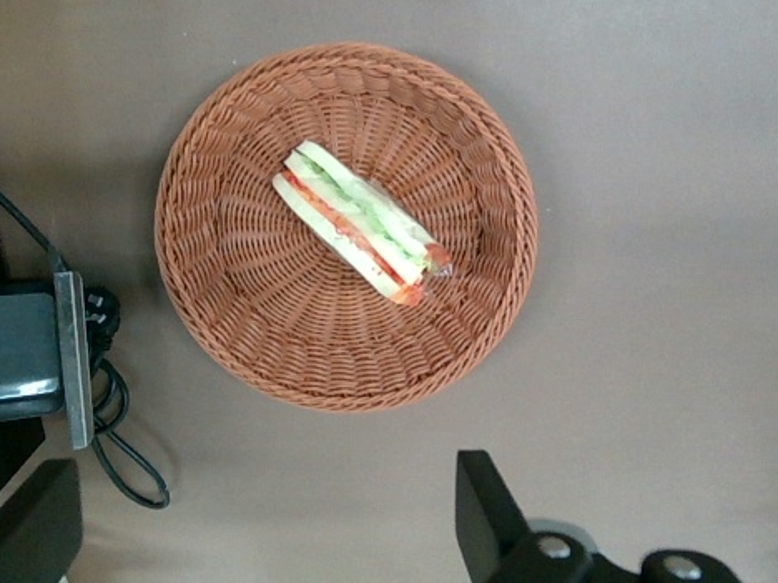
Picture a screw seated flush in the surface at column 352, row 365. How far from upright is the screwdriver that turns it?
55°.
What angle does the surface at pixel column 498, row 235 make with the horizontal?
62°.
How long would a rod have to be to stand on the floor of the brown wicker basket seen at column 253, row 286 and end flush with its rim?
0.044 m.
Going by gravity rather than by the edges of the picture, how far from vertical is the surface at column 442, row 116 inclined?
29°.
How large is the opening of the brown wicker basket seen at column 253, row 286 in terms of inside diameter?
0.273 m.
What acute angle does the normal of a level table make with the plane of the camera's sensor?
69°.
